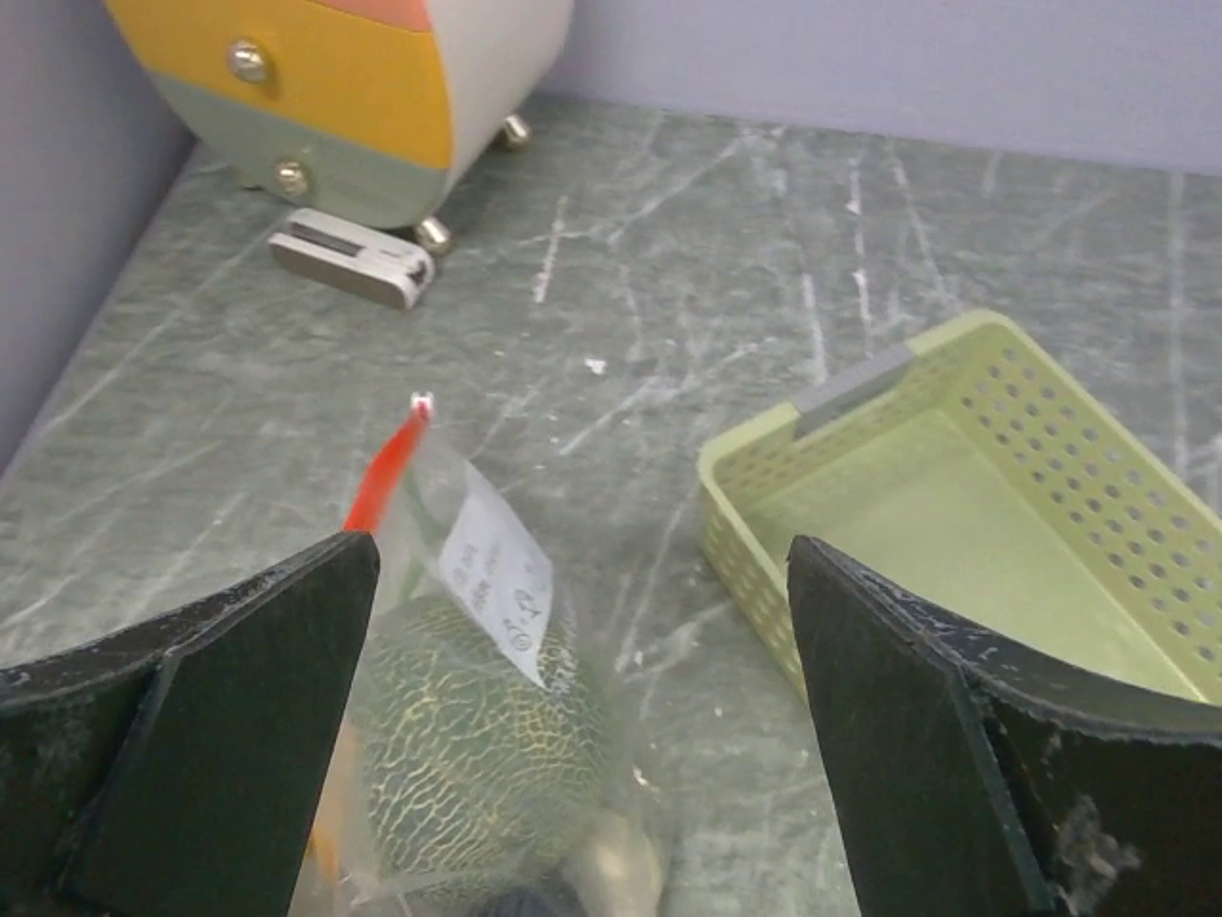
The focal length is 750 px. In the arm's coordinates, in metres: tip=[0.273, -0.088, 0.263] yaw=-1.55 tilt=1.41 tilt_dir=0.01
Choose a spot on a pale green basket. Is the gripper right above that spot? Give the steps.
Pale green basket: pixel (957, 463)
Spot straight below the gripper: (568, 765)
Error right in the image ≈ 0.232 m
Error up in the image ≈ 0.178 m
Image right, in the arm's axes = (cos(yaw), sin(yaw)) = (cos(-1.55), sin(-1.55)) = (0.021, -1.000)
Image up, in the arm's axes = (-sin(yaw), cos(yaw)) = (1.000, 0.021)
Move = error right * image right + error up * image up = 0.232 * (0.021, -1.000) + 0.178 * (1.000, 0.021) = (0.183, -0.228) m
Goal = tip + move = (0.273, -0.088) + (0.183, -0.228) = (0.456, -0.316) m
Length of the move = sqrt(0.183^2 + (-0.228)^2) = 0.292 m
Lined up (within 0.02 m)? 0.292 >= 0.02, so no
